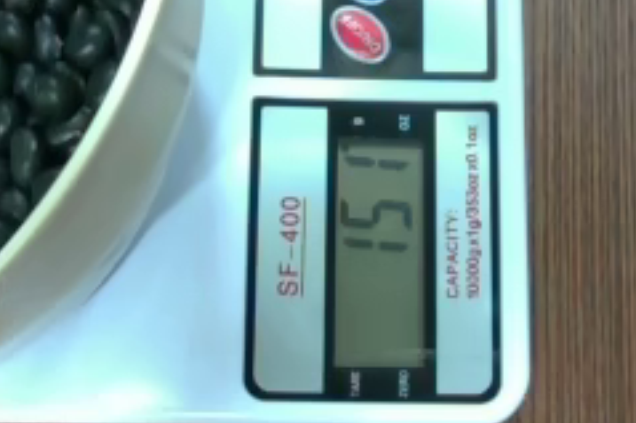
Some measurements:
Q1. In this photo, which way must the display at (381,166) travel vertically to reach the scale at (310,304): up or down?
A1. down

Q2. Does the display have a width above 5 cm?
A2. no

